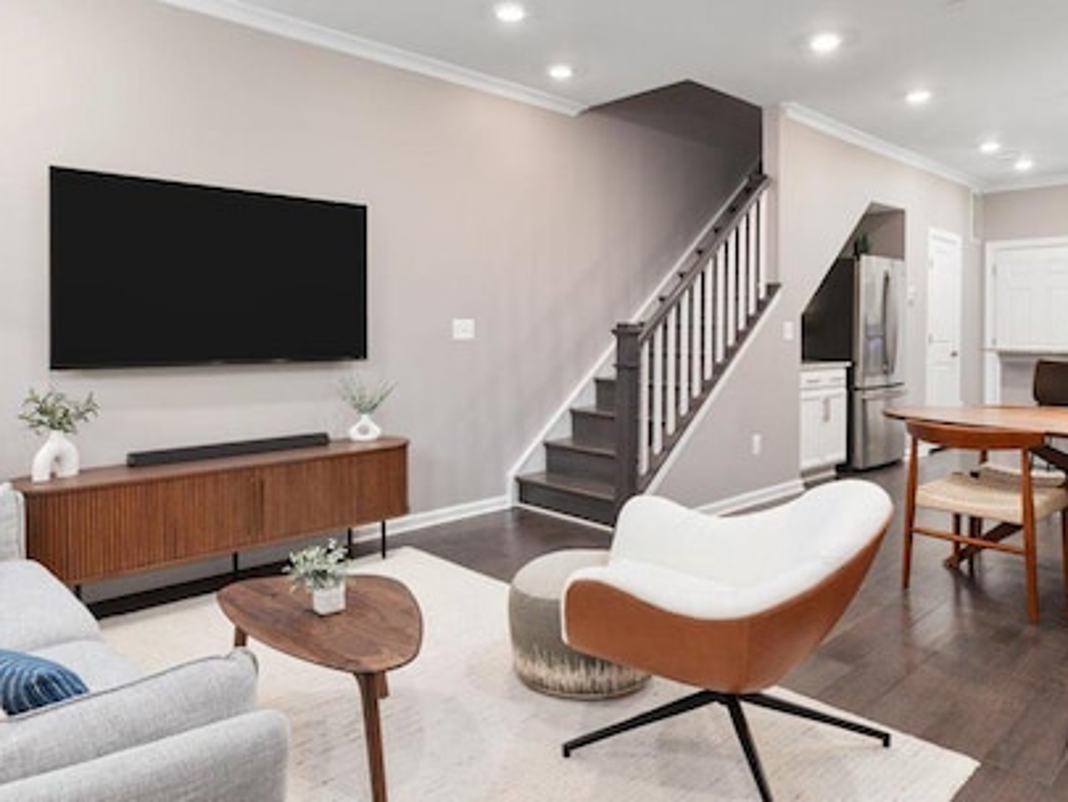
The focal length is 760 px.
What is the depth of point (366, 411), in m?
4.188
